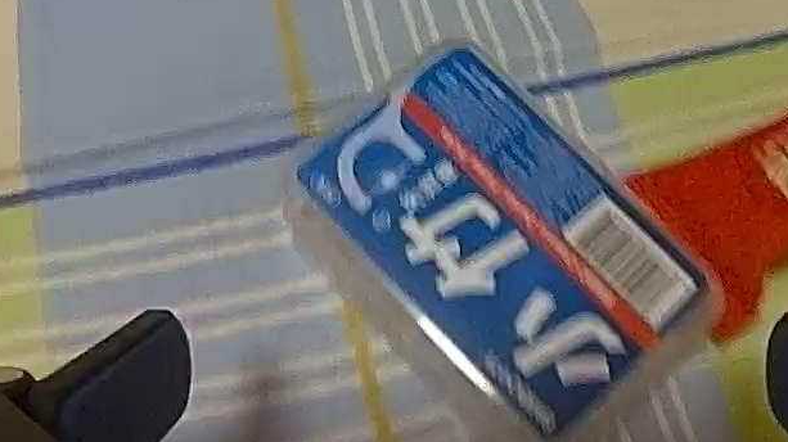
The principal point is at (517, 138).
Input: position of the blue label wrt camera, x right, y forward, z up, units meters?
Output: 0.004, 0.188, -0.028
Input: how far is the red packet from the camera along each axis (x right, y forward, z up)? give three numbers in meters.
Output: 0.068, 0.207, -0.022
